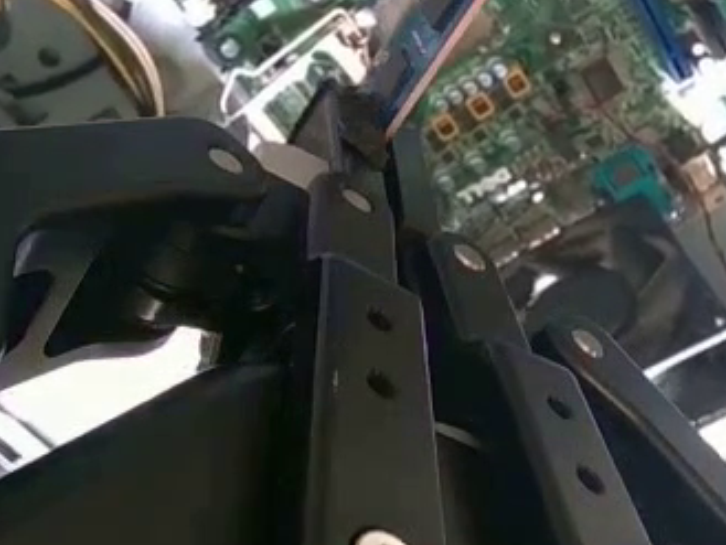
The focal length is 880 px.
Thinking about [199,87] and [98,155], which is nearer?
[98,155]

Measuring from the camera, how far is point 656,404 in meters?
0.110

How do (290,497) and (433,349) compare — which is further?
(433,349)

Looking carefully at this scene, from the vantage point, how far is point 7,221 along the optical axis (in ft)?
0.263

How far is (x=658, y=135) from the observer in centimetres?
40.5

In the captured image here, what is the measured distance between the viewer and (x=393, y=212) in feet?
0.435

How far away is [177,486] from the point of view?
0.234 ft

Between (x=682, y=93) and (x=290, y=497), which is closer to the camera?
(x=290, y=497)

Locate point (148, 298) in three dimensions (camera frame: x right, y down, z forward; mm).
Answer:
(-26, 3, 107)

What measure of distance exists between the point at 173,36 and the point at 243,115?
52 millimetres

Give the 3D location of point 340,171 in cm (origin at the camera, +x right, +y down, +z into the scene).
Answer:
(-0.3, -1.5, 13.1)

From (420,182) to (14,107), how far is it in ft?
0.998

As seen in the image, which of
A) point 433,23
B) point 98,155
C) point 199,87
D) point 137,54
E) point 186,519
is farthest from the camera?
point 199,87

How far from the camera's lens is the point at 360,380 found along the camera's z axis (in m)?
0.082

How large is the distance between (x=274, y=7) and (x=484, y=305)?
0.903 ft

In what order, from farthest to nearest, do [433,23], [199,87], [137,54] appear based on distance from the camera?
[199,87], [137,54], [433,23]

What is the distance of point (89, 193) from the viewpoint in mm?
90

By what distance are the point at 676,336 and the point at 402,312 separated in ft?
0.748

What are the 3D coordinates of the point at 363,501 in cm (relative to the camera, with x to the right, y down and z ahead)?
(0.0, 1.8, 6.9)

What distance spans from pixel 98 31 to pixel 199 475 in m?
0.325

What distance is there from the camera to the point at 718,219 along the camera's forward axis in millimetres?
368

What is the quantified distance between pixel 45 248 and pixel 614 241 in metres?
0.297

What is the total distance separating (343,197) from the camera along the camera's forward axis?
12.0 cm
